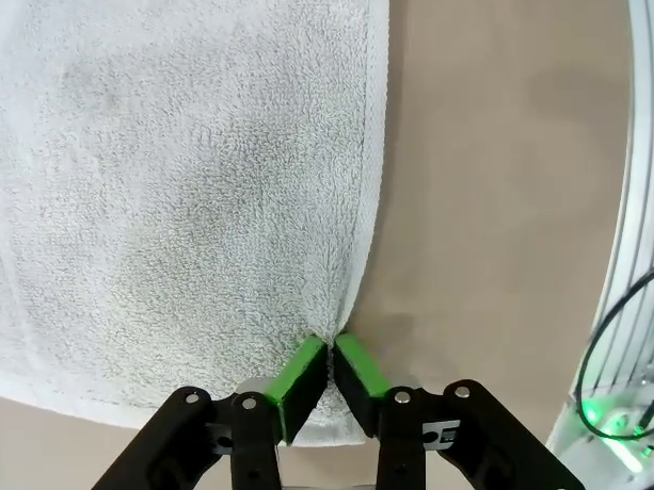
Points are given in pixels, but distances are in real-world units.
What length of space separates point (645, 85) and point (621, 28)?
218mm

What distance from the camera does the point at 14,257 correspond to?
141 millimetres

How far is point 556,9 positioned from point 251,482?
0.620 feet

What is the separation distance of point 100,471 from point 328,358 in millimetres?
172

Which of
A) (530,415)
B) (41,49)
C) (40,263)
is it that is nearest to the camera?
(41,49)

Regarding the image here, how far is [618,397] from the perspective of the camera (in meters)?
0.332

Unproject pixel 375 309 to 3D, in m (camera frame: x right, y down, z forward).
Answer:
(0.019, 0.025, 0.148)

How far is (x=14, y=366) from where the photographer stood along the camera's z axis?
159 mm

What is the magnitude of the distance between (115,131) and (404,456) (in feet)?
0.474

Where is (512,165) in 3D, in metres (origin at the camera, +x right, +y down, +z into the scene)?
(0.070, -0.030, 0.132)

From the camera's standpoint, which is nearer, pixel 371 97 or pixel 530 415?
pixel 371 97

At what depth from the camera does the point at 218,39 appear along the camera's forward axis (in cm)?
11.9

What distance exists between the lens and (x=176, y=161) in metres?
0.131

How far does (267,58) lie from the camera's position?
12.1 centimetres

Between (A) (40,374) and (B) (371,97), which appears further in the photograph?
(A) (40,374)

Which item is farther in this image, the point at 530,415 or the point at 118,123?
the point at 530,415

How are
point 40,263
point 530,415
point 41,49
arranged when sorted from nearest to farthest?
1. point 41,49
2. point 40,263
3. point 530,415

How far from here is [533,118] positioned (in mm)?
127

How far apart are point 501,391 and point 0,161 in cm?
25.7

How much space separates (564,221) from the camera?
0.139m

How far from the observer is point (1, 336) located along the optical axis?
0.504 ft

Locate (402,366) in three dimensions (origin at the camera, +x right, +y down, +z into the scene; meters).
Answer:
(0.032, 0.051, 0.156)

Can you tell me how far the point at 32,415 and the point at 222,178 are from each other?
7.66 inches
